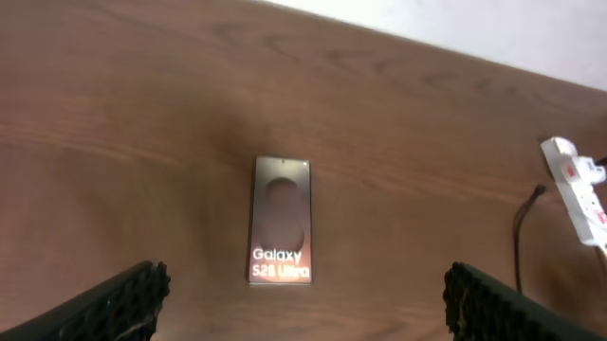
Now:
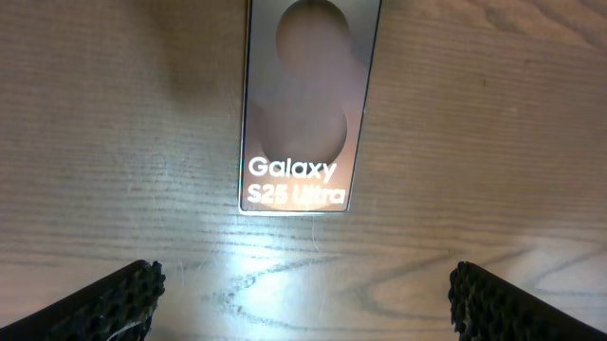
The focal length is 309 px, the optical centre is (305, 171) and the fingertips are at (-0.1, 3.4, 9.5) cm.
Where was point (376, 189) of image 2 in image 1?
[328, 273]
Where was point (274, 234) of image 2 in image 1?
[268, 308]
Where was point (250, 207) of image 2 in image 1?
[254, 279]
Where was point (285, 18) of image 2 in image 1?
[269, 185]
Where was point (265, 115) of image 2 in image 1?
[261, 226]
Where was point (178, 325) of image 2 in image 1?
out of view
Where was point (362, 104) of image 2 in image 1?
[310, 222]
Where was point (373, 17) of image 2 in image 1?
[307, 183]
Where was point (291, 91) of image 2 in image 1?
[273, 215]
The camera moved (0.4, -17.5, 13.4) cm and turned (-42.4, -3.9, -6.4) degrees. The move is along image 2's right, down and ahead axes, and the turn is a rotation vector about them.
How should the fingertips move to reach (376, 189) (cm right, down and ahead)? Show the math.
Match in image 1: (328, 273)
Lens distortion: small
With the camera's turn undone = (328, 273) rotated by (42.4, 3.9, 6.4) degrees = (353, 36)
Disparity in y = 36 - 189 = -153 px
Pixels from centre = 36 - 171 = -135 px
Depth = (focal length * move down - pixels from centre * move ahead) / disparity = (309 * (-17.5) - (-135) * 13.4) / (-153) = (-5407.5 - (-1809)) / (-153) = -3598.5 / (-153) = 23.5 cm
Right of the camera = (x - centre x) * depth / focal length = (376 - 305) * 23.5 / 309 = 5.4 cm
Down from the camera = (y - centre y) * depth / focal length = (189 - 171) * 23.5 / 309 = 1.4 cm
From the fingertips = (right, down, depth) - fingertips = (5.4, 1.4, 23.5) - (-0.1, 3.4, 9.5) = (5.5, -2.0, 14.0) cm
Is that point where the fingertips would close? no
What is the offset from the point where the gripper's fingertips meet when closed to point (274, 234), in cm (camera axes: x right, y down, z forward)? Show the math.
Match in image 1: (268, 308)
Lens distortion: small
With the camera's turn undone = (268, 308) rotated by (42.4, 3.9, 6.4) degrees = (290, 64)
Disparity in y = 64 - 234 = -170 px
Pixels from centre = 64 - 171 = -107 px
Depth = (focal length * move down - pixels from centre * move ahead) / disparity = (309 * (-17.5) - (-107) * 13.4) / (-170) = (-5407.5 - (-1433.8)) / (-170) = -3973.7 / (-170) = 23.4 cm
Right of the camera = (x - centre x) * depth / focal length = (274 - 305) * 23.4 / 309 = -2.3 cm
Down from the camera = (y - centre y) * depth / focal length = (234 - 171) * 23.4 / 309 = 4.8 cm
From the fingertips = (right, down, depth) - fingertips = (-2.3, 4.8, 23.4) - (-0.1, 3.4, 9.5) = (-2.2, 1.4, 13.9) cm
Is that point where the fingertips would close? no
